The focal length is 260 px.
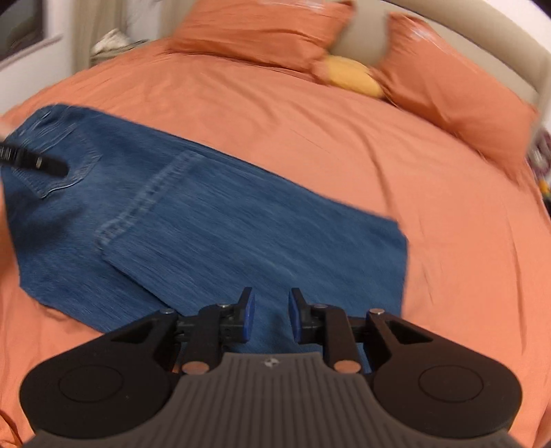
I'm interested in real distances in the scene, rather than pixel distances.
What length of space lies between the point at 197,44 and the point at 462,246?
40.37 inches

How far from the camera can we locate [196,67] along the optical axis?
667mm

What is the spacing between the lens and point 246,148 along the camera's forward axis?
0.383m

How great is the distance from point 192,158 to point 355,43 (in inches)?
35.93

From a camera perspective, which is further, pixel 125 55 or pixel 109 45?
pixel 109 45

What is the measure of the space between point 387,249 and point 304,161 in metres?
0.193

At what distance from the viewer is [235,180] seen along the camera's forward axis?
0.296m

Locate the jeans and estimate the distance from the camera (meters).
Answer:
(213, 220), 0.261 meters

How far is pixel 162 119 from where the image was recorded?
0.418 metres

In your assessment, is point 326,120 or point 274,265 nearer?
point 274,265

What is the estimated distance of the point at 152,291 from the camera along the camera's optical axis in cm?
20.5

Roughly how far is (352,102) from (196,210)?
0.573 m

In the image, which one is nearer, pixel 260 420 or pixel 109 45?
pixel 260 420

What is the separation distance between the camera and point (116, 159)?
11.19 inches

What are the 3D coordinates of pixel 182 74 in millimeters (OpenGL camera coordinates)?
(-275, 472, -611)

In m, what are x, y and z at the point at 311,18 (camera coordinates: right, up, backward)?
(0.126, 0.741, -0.637)

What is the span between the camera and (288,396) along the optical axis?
4.7 cm

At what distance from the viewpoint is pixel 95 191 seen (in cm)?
25.4
